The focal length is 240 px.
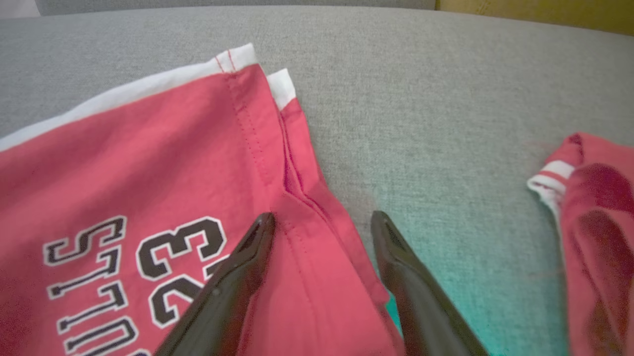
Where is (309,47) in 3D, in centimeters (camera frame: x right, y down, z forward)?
(-0.5, -9.1, 14.6)

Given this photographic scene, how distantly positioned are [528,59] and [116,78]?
24.5 cm

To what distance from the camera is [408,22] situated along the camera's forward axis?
0.15m

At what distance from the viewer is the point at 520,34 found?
0.456ft

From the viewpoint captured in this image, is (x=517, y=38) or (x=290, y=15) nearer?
(x=517, y=38)

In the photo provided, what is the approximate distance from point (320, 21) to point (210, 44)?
73 mm

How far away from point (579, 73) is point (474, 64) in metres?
0.06

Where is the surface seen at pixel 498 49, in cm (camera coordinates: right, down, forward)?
(10.3, -8.5, 13.5)

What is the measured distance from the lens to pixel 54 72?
0.528 feet

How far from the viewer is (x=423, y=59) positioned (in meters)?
0.14

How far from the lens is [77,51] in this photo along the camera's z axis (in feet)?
0.56

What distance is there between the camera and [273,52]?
146 millimetres

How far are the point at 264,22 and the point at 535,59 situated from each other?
0.17 metres

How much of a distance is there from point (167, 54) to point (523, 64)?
21.3 centimetres

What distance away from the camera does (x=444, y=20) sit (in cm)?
14.9

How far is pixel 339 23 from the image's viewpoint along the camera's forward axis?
0.16 metres

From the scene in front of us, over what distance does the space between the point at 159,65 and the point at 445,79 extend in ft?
0.56

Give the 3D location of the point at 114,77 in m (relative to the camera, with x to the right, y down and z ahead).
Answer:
(-0.127, -0.076, 0.149)

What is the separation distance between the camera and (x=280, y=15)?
0.17 metres
